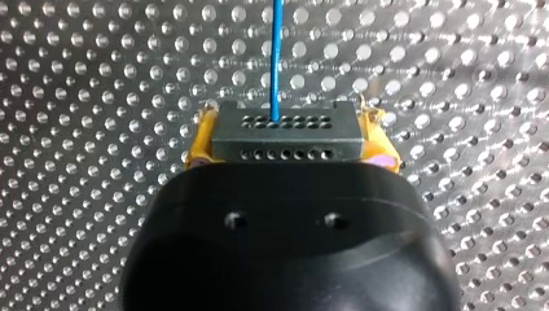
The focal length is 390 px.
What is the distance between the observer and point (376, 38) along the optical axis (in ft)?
0.77

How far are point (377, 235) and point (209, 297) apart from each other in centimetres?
3.1

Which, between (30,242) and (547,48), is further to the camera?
(30,242)

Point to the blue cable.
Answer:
[277,52]

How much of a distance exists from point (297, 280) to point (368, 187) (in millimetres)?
28

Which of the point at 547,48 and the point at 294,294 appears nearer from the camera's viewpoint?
the point at 294,294

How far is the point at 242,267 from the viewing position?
6.5cm

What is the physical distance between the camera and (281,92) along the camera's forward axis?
25.8 cm

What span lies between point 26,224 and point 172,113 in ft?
0.60

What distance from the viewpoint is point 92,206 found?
1.055 ft

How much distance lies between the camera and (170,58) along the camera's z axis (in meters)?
0.27

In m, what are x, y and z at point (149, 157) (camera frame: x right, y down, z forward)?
(-0.094, -0.002, 0.295)

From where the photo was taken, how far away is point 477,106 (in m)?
0.23

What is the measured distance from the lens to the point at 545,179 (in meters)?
0.24

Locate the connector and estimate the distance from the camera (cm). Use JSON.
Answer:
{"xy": [285, 132], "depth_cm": 11.2}

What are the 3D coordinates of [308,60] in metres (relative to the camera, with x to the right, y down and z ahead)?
(0.023, -0.063, 0.248)

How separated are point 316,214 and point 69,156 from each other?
293 millimetres

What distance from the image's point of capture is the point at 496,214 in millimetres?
252

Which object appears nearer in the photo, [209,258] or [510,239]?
[209,258]
